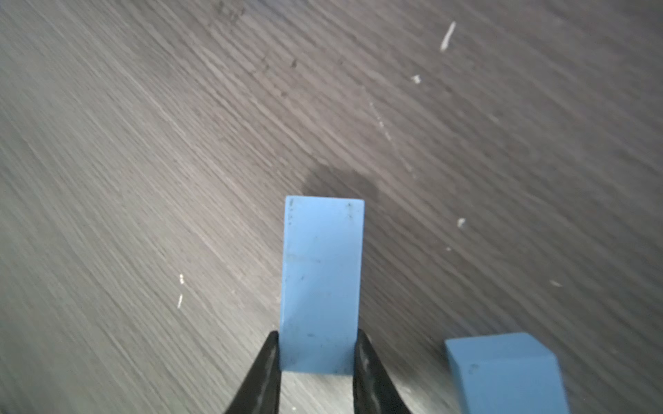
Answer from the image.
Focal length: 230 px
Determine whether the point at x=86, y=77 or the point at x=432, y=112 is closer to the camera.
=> point at x=432, y=112
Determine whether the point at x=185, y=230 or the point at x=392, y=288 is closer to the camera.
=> point at x=392, y=288
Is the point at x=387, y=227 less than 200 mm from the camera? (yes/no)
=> Yes
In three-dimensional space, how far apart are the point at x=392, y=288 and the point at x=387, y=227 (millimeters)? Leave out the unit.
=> 24
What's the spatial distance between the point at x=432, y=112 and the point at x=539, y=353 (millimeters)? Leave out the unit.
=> 85
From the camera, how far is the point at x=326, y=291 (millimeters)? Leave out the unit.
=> 80
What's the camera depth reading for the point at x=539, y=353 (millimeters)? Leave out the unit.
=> 73
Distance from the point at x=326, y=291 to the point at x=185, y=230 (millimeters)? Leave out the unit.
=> 88
